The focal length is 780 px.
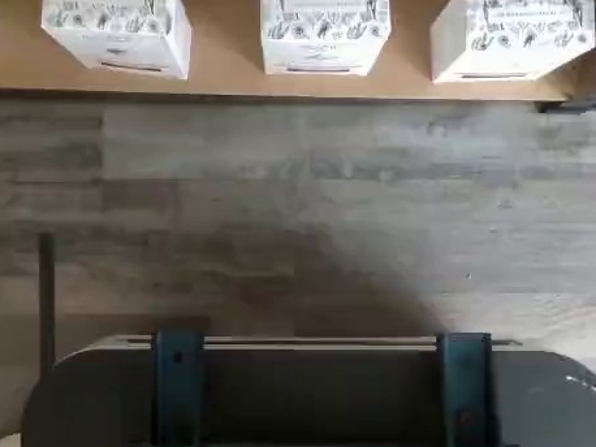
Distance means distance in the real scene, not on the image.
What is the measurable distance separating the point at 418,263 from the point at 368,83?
238 millimetres

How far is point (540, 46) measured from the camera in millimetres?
770

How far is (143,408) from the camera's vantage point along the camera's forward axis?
664 millimetres

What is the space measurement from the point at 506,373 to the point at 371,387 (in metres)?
0.111

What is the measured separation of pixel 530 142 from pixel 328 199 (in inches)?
10.38

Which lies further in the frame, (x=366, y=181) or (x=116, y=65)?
(x=366, y=181)

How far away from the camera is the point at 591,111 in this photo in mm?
1012

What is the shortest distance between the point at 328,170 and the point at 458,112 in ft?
0.593

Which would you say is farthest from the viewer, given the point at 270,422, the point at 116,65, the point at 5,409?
the point at 5,409

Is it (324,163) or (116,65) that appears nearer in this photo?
(116,65)

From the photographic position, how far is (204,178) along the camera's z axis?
100.7cm

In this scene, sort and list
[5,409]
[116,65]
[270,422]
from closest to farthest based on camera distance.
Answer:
1. [270,422]
2. [116,65]
3. [5,409]

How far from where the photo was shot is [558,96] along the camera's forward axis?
937 mm

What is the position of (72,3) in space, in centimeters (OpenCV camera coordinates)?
(-21.5, -20.9, 74.2)

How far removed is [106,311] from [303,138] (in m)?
0.339

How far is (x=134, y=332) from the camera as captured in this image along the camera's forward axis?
1.004 metres

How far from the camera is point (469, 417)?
0.637 m

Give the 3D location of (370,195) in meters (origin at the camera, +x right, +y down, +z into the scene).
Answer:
(0.092, -0.036, 1.008)

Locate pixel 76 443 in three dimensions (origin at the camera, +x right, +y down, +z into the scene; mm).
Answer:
(-190, 189, 666)

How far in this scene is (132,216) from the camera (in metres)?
1.005

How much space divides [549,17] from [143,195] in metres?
0.525

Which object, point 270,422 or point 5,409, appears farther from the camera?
point 5,409

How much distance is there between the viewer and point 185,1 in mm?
930
